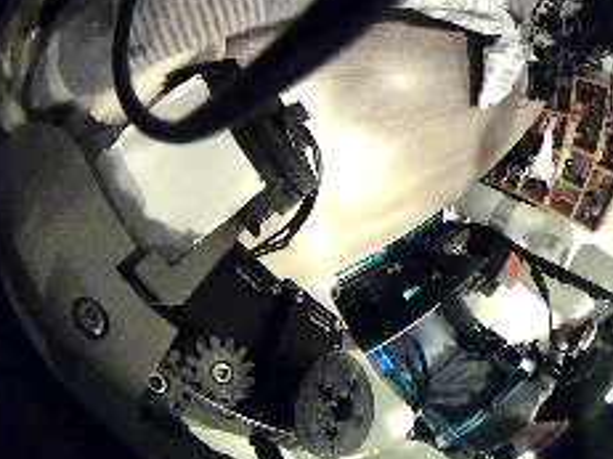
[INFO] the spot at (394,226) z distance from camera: 11 in.
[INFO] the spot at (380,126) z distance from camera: 7 in.
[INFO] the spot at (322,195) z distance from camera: 8 in.
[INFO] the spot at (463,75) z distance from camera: 6 in.
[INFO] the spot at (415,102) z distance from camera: 6 in.
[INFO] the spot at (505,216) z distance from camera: 12 in.
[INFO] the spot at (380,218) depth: 10 in.
